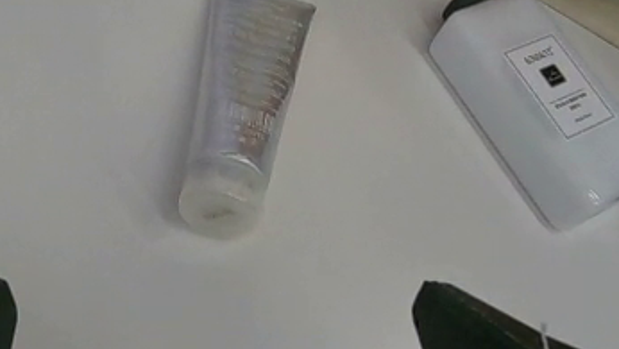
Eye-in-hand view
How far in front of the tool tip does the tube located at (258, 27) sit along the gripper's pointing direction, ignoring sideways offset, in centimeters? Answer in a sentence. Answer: The forward distance from the fingertips along the approach axis to the tube located at (258, 27) is 31.4 centimeters.
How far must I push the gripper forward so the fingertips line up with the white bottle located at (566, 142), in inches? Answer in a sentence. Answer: The along-axis distance from the fingertips to the white bottle located at (566, 142) works out to 9.5 inches.
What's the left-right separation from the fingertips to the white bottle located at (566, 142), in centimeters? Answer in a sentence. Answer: The off-center distance of the white bottle located at (566, 142) from the gripper centerline is 21.6 centimeters to the right.
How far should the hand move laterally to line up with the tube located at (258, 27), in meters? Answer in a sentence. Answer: The lateral move that lines the hand up with the tube located at (258, 27) is 0.020 meters to the right.
